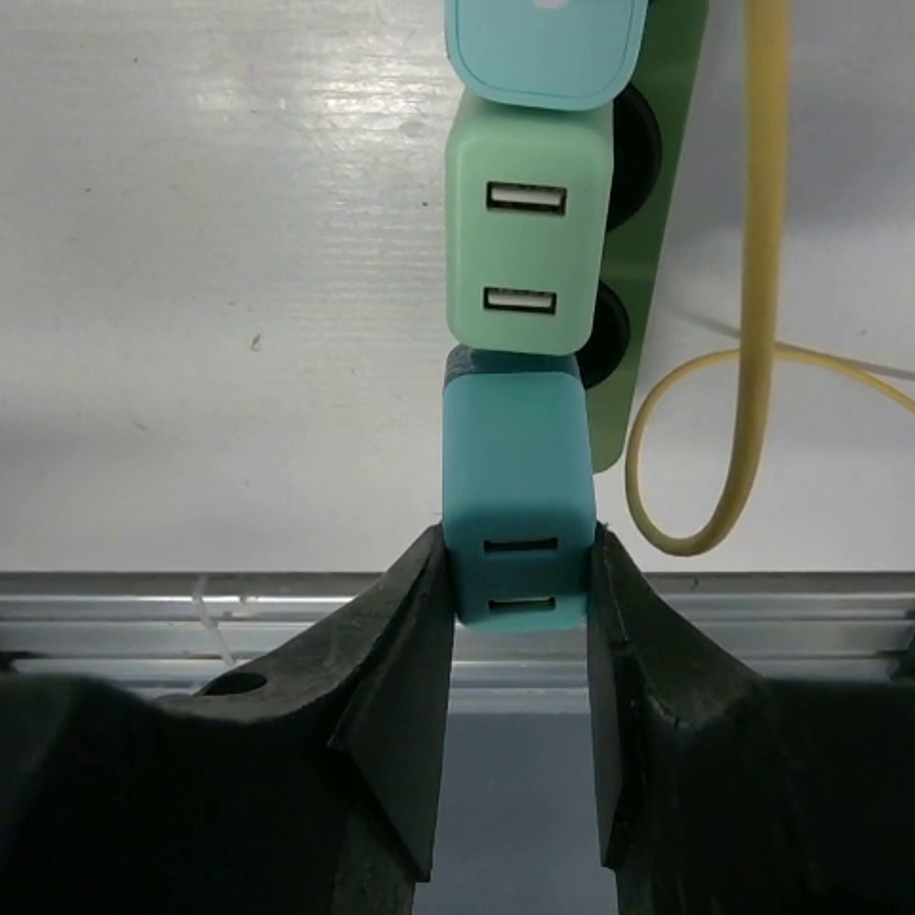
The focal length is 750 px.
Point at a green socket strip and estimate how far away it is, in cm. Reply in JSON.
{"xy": [671, 48], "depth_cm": 14.5}
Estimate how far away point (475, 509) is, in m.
0.13
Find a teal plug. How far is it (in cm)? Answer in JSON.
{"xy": [519, 515], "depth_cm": 12.8}
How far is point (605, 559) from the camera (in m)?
0.12
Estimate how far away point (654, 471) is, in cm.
26.0
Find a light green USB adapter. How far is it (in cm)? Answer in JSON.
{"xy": [527, 170], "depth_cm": 11.3}
